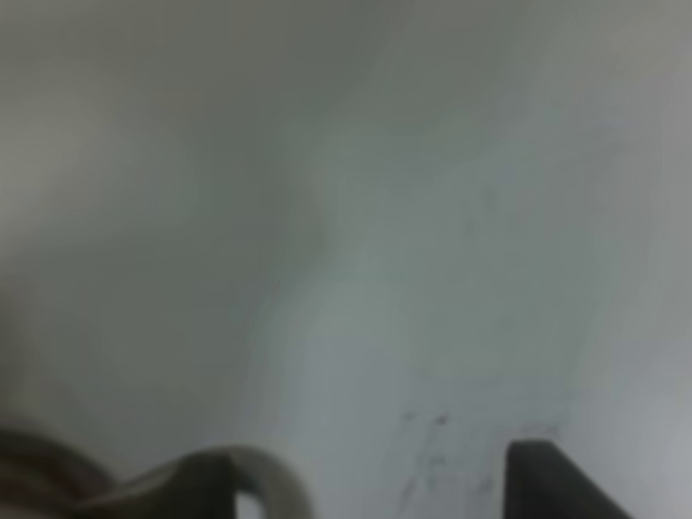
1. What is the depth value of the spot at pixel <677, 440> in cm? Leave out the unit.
25.0
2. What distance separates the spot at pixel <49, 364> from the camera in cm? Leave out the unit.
17.3
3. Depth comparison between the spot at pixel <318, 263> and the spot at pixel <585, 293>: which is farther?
spot at pixel <585, 293>
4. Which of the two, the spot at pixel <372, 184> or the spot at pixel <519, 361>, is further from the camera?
spot at pixel <519, 361>
